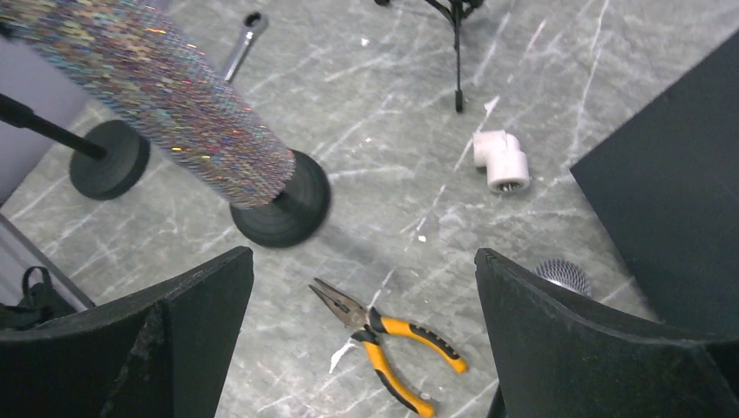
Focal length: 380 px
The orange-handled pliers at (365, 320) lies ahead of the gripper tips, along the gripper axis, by 0.06 metres.
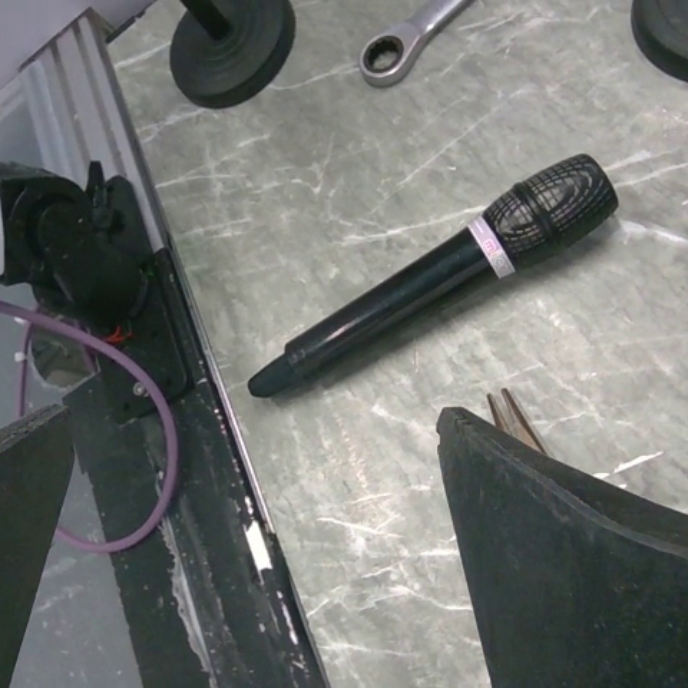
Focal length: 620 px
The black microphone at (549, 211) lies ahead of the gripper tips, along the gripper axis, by 0.18 metres.
